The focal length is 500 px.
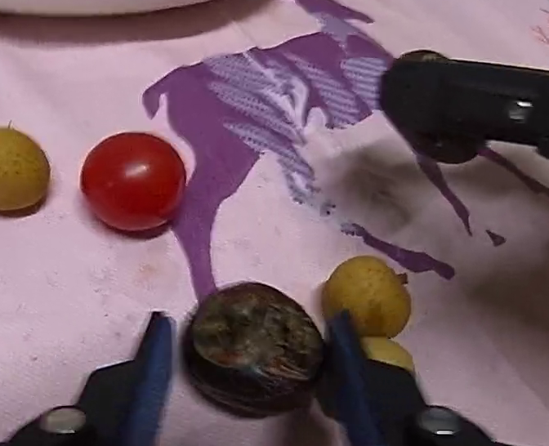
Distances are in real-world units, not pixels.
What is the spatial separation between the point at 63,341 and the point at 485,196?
6.88 inches

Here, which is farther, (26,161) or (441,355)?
(441,355)

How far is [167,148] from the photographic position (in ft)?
0.473

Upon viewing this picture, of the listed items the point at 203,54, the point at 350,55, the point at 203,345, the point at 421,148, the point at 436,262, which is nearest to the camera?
the point at 203,345

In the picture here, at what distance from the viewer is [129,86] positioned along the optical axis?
183 millimetres

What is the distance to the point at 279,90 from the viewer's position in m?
0.207

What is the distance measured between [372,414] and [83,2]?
174mm

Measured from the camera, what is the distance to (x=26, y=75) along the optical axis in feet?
0.561

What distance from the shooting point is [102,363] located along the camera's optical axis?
0.122 metres

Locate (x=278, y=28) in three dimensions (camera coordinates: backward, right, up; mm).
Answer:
(-236, 3, 96)

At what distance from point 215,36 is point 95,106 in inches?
2.89

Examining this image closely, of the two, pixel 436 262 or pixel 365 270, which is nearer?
pixel 365 270

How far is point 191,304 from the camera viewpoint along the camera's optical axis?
0.463 feet

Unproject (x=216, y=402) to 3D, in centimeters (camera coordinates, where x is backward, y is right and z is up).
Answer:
(-12.5, -1.5, -4.7)

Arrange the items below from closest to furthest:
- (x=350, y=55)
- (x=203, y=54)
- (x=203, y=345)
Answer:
(x=203, y=345) → (x=203, y=54) → (x=350, y=55)

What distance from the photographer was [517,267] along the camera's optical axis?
0.186 meters

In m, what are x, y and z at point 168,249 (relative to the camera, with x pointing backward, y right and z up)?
(-0.150, -0.032, -0.008)

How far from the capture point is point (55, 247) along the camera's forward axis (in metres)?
0.138

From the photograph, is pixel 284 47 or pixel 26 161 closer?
pixel 26 161

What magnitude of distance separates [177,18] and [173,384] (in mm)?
167

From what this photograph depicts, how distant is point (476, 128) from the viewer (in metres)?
0.116

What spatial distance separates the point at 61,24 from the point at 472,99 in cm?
17.3

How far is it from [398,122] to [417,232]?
0.064 m
